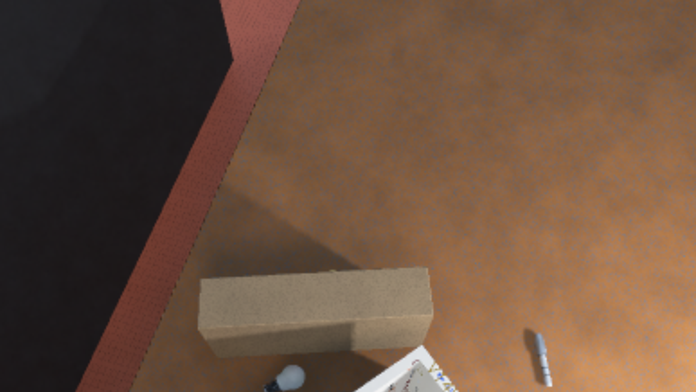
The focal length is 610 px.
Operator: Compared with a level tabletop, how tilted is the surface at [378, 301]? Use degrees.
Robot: Approximately 0°
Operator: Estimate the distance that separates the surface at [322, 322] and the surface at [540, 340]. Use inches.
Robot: Approximately 9 inches
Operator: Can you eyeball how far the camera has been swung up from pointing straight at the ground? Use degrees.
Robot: Approximately 31°
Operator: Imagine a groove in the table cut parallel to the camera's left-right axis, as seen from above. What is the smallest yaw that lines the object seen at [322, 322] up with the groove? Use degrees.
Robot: Approximately 4°
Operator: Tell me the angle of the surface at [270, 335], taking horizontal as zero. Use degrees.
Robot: Approximately 90°
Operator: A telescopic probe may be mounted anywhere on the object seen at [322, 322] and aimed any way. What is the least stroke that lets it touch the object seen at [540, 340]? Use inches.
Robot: Approximately 4 inches
